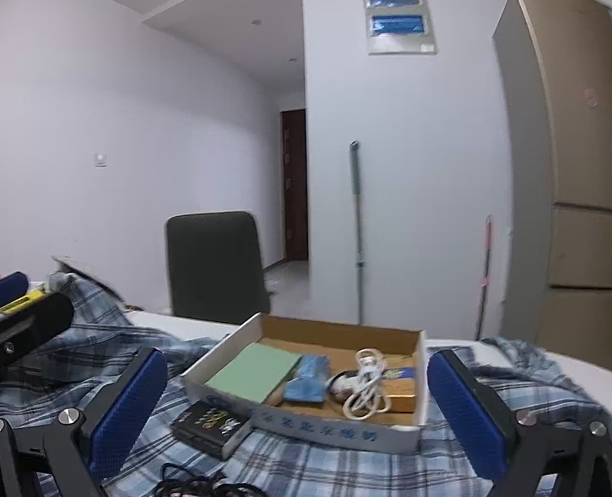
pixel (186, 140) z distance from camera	238 centimetres.
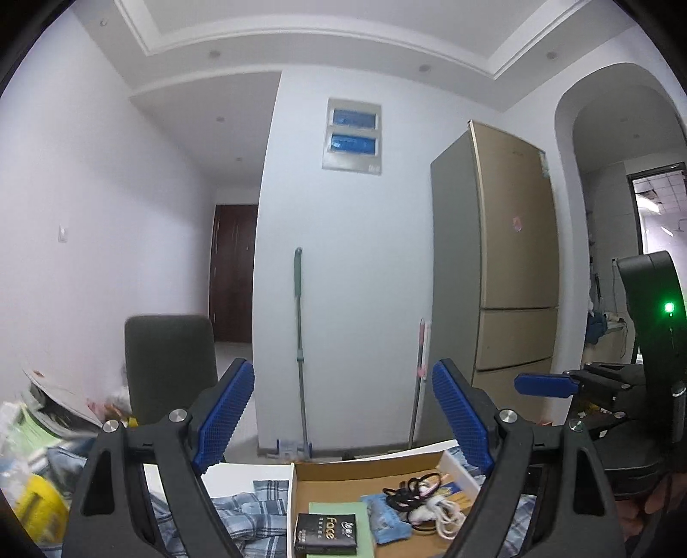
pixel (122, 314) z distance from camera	161 centimetres.
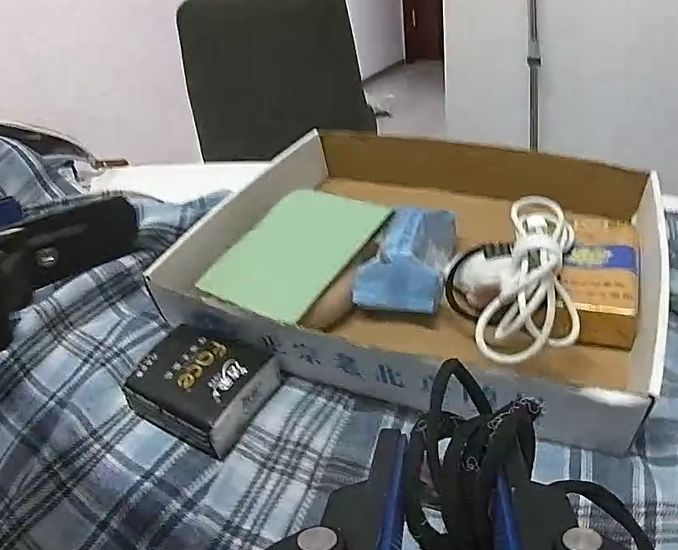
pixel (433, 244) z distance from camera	26 centimetres.
